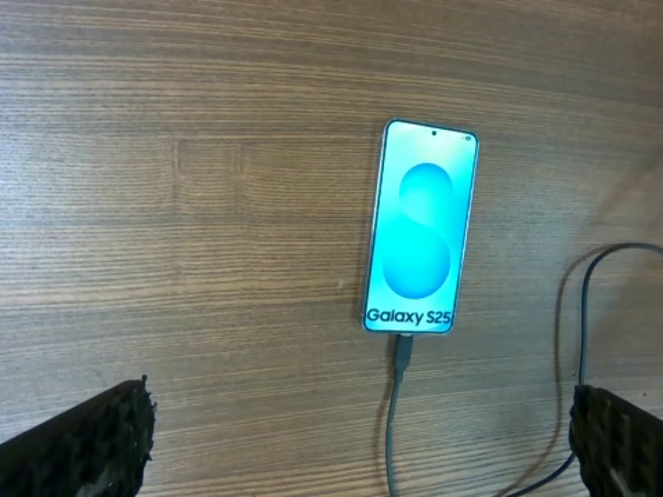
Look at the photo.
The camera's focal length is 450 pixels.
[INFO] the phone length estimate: 0.146 meters
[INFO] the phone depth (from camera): 0.308 meters
